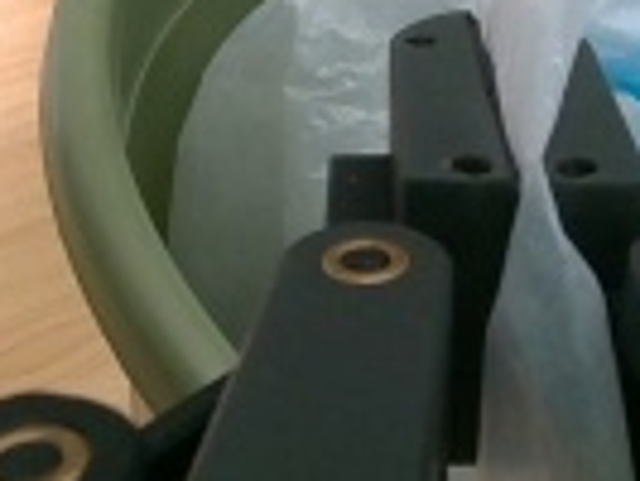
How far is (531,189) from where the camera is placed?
0.279ft

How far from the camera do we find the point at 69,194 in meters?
0.134

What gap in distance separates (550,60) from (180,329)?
4.9cm

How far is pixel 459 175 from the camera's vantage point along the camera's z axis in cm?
8.5

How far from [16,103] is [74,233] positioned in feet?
0.972

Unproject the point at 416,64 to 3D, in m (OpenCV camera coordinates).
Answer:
(0.010, -0.018, 0.105)

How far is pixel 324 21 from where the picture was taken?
16.1cm

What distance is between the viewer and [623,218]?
8.4cm

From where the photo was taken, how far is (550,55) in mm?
100

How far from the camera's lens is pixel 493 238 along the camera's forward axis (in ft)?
0.278

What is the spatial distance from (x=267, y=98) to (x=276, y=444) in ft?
0.353

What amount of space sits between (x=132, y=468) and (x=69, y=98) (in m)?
0.087

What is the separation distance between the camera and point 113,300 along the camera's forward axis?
126mm

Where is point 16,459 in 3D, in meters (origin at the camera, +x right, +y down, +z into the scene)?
(-0.017, 0.013, 0.064)
